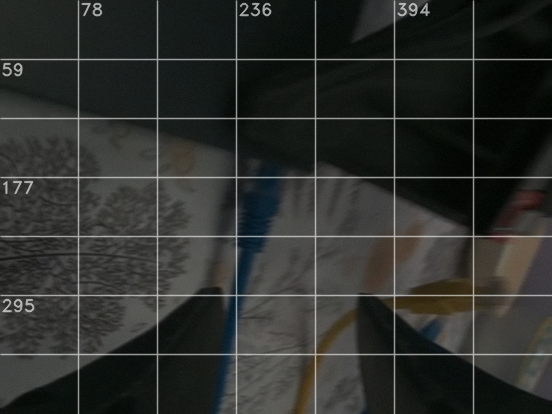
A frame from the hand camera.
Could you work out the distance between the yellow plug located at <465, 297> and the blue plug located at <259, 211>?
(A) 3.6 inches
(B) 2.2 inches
A
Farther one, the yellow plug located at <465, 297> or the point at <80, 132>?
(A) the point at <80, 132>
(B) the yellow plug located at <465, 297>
B
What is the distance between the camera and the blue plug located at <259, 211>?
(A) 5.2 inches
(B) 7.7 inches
B
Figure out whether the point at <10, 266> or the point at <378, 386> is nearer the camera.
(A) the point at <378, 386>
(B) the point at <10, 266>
A
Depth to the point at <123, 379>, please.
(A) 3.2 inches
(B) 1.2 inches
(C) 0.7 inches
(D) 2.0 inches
A
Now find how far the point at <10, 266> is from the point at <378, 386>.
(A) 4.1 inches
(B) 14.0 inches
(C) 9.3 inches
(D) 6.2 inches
A
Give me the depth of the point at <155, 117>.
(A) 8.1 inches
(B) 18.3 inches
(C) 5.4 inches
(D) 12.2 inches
C
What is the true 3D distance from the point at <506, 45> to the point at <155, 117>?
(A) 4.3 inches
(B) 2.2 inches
A
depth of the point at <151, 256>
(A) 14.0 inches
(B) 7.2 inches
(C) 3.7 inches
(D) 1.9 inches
B
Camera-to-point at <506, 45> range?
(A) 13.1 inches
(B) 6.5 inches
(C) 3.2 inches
B
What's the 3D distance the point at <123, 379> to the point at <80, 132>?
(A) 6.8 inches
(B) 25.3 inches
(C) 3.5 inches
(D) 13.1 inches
C
